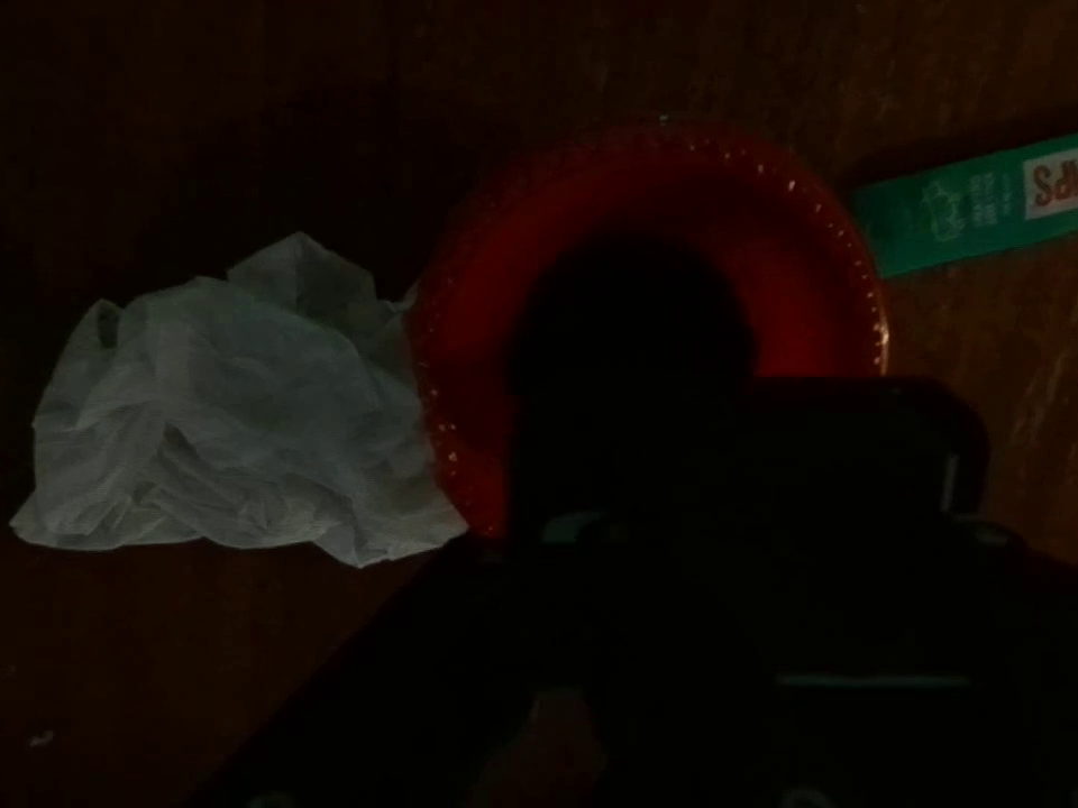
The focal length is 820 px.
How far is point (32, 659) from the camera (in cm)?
31.3
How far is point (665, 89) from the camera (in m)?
0.272
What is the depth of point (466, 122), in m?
0.271
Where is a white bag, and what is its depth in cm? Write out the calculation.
Location: (229, 416)
Edges: (237, 546), (254, 255)
Apparent size = √((254 - 237)² + (546 - 255)²) = 291 px
True size ≈ 10.4 cm
Depth = focal length · true size / apparent size = 820 · 10.4 / 291 = 29.3 cm
